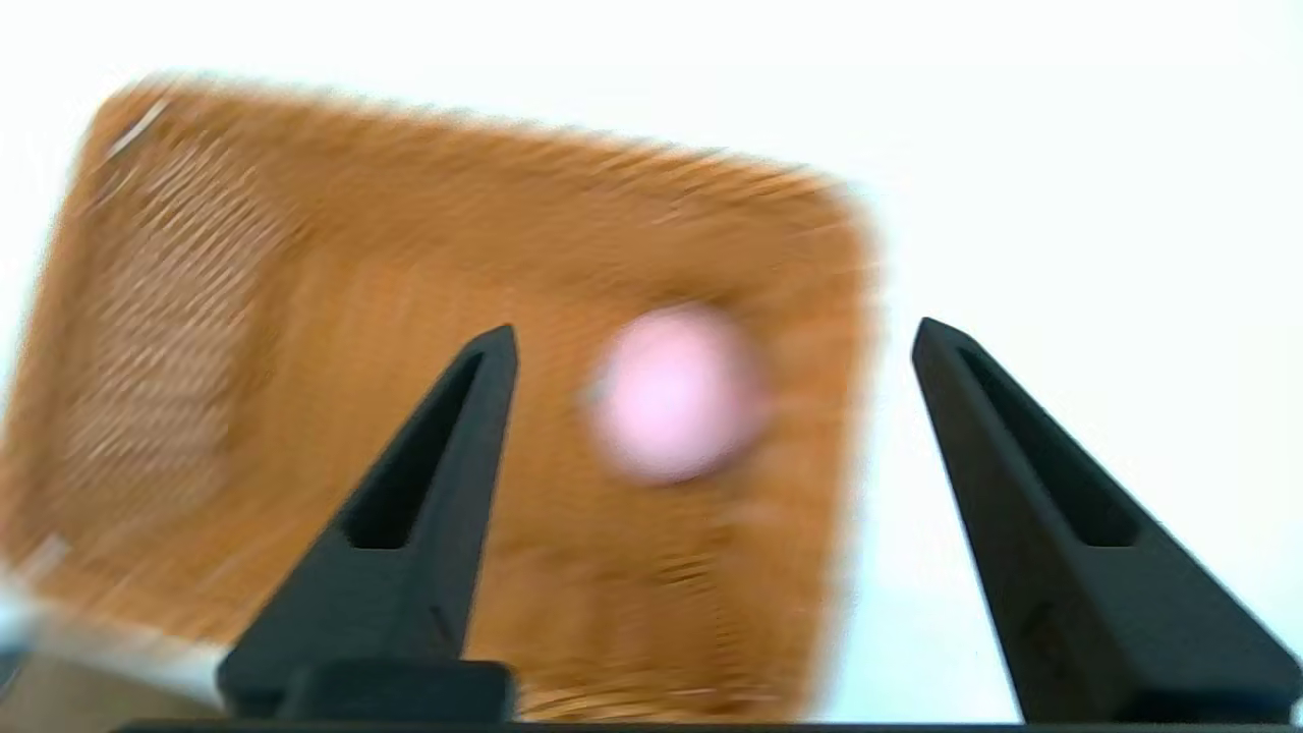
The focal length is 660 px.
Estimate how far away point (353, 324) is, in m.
0.329
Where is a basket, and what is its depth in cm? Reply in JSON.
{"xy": [306, 355], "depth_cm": 32.8}
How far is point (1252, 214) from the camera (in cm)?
30.5
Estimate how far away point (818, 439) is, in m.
0.236
